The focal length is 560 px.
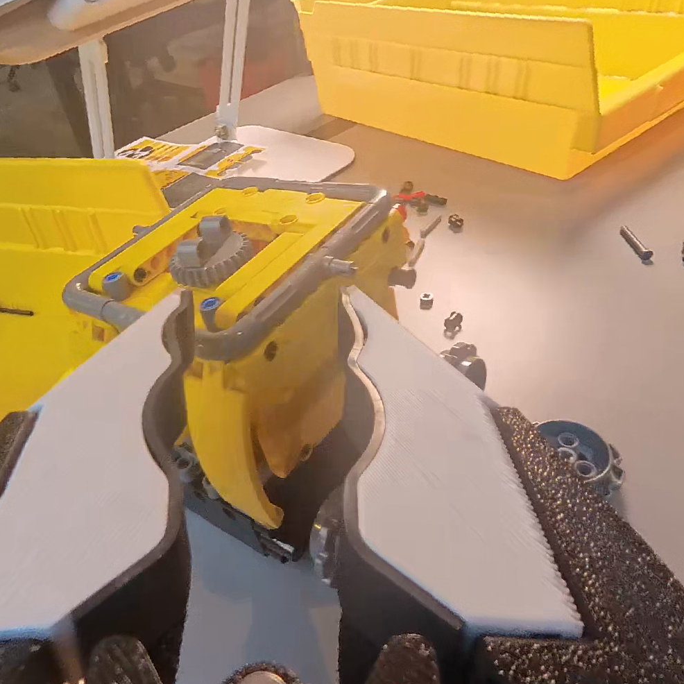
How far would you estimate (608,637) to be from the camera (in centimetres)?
6.6

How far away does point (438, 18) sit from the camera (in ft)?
1.314

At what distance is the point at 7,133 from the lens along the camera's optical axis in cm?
267.6

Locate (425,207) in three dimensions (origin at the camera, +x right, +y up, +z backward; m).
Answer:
(0.053, 0.092, -0.398)

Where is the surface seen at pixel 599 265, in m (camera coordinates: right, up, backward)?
(0.140, 0.042, -0.334)

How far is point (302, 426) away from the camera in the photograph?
18.2 centimetres

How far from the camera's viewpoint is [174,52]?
7.972 ft

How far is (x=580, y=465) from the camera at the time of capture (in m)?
0.224

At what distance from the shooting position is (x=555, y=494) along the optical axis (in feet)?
0.273

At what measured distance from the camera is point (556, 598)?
69 millimetres

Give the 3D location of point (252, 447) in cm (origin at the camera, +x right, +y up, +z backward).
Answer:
(-2.8, -3.1, -16.2)

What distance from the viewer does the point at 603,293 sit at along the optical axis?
31.5 cm
